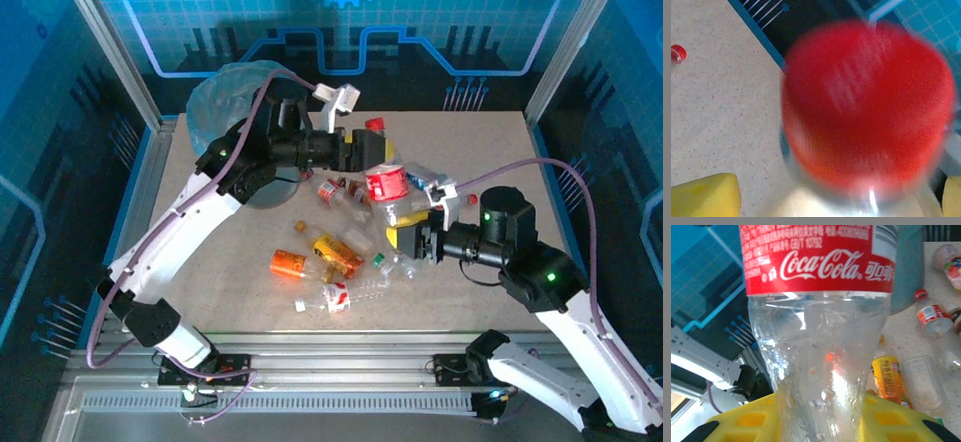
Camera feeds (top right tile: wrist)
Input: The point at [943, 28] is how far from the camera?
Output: Its depth is about 56.6 centimeters.
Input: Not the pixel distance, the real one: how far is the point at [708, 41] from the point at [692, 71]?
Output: Looks like 8.6 centimeters.
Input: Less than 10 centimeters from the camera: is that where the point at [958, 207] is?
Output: Yes
